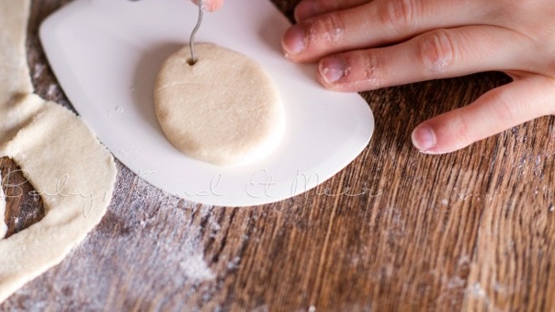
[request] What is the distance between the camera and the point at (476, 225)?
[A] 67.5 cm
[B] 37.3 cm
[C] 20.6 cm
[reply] B
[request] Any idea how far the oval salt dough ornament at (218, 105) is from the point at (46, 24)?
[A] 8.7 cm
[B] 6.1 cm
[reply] A
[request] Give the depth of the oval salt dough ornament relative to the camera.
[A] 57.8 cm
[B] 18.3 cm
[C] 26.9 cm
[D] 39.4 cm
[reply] D
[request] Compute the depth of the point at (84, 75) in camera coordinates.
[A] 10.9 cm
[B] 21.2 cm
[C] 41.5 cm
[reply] C
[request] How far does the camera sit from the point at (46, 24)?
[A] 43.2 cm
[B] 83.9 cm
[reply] A
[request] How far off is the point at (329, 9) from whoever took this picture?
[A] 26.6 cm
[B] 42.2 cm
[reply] B
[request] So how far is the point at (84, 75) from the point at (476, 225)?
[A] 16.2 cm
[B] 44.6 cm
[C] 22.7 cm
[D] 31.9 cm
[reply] A
